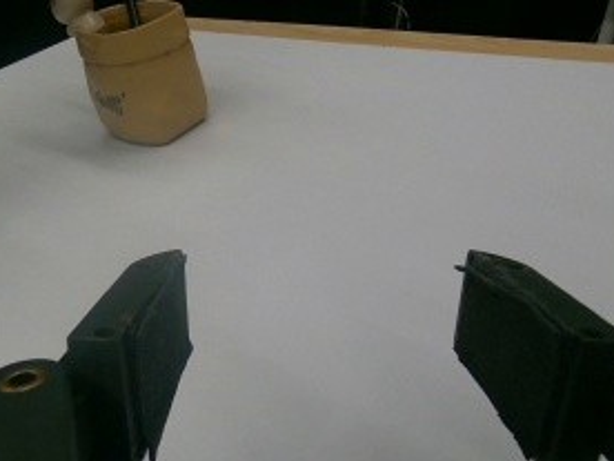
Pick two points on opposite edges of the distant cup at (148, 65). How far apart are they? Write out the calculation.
Actual size ~ 7.5 cm
Edge pixels: (88, 82), (195, 52)
Apparent size = sqrt((195 - 88)**2 + (82 - 52)**2) = 111 px
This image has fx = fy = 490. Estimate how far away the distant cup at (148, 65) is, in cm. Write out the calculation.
Depth = focal length * actual size / apparent size = 490 * 7.5 / 111 = 33.1 cm
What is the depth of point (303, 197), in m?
0.267
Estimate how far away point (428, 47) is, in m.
0.457
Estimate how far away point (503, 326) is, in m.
0.085
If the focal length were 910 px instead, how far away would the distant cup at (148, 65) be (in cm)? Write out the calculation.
Depth = focal length * actual size / apparent size = 910 * 7.5 / 111 = 61.5 cm
